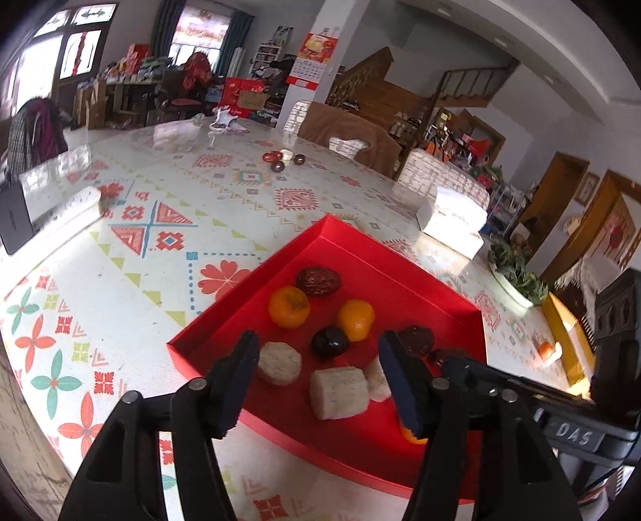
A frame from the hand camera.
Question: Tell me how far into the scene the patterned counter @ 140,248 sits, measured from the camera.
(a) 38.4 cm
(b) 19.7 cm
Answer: (b)

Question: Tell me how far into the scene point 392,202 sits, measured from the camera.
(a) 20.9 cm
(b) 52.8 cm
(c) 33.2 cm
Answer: (b)

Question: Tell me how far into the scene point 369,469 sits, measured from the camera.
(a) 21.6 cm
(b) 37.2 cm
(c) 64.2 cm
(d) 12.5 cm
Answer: (d)

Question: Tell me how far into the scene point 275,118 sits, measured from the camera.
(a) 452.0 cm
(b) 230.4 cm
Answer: (b)

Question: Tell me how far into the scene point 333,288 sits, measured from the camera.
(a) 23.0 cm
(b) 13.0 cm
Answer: (a)

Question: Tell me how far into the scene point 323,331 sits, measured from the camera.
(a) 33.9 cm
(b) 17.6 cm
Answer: (b)

